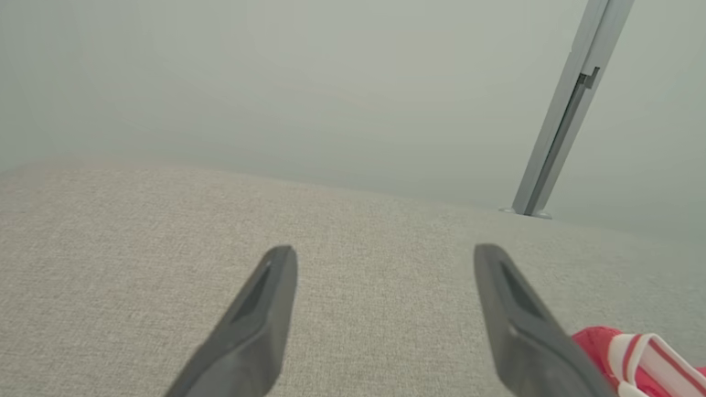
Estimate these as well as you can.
(1) Compute the depth of the surface at <21, 160> in camera coordinates. A rough figure will do.
Solution: 31 in.
(2) So how far is the surface at <652, 263> from the surface at <610, 148>? A rough figure will do.
Solution: 15 in.
(3) How far is the surface at <662, 198> from me, looking through this camera? A rough figure will do.
Solution: 30 in.
(4) Work out how far the surface at <410, 57> is from the camera's viewpoint. A rough figure will do.
Solution: 27 in.
(5) Find the distance between the surface at <556, 240> and the camera. A rough figure will do.
Solution: 17 in.
(6) Report the point-to-point distance between the surface at <405, 327> and the surface at <556, 240>. A rough figure will do.
Solution: 9 in.
